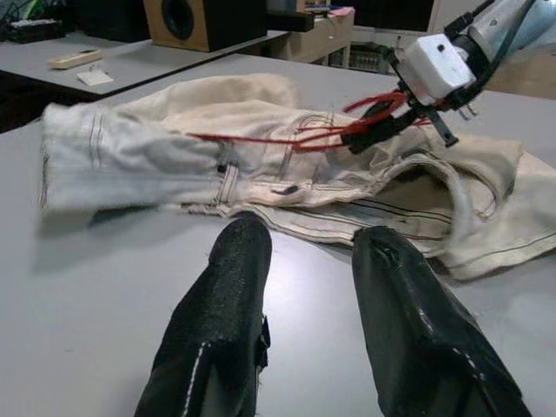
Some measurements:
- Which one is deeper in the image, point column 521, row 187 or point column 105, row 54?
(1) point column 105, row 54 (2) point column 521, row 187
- (1) point column 105, row 54
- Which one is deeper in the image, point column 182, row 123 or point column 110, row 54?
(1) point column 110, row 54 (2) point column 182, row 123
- (1) point column 110, row 54
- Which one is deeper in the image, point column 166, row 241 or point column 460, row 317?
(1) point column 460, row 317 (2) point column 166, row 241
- (2) point column 166, row 241
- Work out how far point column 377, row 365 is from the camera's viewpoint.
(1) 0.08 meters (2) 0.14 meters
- (1) 0.08 meters
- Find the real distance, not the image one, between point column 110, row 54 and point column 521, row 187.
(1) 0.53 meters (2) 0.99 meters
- (2) 0.99 meters
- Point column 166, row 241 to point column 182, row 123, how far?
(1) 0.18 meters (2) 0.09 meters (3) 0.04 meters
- (1) 0.18 meters
